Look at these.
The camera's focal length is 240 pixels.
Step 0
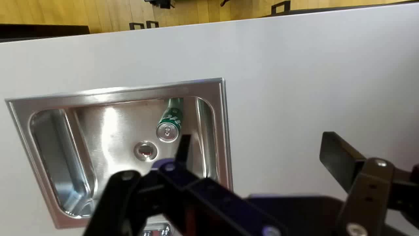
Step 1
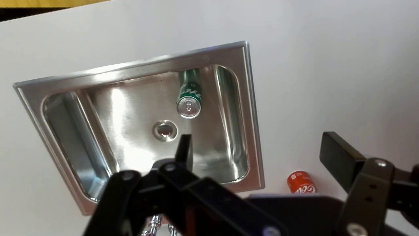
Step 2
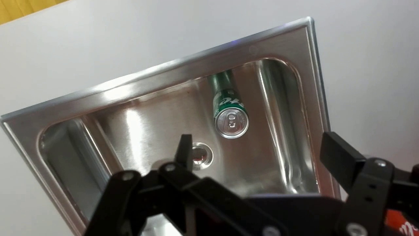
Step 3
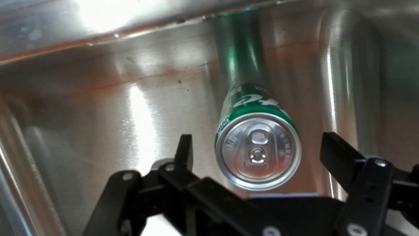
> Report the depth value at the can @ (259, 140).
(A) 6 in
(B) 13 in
(A) 6 in
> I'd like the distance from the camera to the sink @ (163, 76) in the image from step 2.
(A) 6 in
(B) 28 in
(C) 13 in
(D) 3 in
(C) 13 in
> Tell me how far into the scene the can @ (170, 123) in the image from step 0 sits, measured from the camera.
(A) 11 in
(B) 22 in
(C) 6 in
(B) 22 in
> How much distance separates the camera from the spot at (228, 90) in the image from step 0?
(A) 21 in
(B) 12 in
(A) 21 in
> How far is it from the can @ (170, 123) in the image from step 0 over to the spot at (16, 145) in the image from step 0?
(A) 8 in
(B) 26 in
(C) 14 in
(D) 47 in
(C) 14 in
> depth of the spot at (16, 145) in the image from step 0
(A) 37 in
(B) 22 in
(B) 22 in
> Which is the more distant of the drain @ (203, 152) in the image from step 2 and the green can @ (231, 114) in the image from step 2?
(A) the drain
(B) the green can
(A) the drain
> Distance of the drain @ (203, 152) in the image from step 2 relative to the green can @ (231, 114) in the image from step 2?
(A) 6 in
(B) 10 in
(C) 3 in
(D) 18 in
(A) 6 in
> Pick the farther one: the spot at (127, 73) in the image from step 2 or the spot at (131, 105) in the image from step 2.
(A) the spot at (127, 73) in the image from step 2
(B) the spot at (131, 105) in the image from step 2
(B) the spot at (131, 105) in the image from step 2
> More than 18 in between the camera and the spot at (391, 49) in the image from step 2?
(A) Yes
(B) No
(B) No
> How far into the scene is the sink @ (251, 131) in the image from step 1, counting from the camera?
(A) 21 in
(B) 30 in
(A) 21 in
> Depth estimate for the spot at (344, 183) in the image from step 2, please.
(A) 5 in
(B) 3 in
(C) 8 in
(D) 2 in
(A) 5 in
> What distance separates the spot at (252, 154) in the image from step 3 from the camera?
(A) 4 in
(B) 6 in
(B) 6 in
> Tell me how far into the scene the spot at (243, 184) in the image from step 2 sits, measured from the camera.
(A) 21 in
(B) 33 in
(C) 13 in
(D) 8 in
(A) 21 in
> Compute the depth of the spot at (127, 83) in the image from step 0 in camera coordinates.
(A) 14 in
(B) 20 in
(B) 20 in
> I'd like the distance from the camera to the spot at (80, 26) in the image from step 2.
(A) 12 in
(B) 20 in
(A) 12 in
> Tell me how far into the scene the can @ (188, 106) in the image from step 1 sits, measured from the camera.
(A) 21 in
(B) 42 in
(A) 21 in
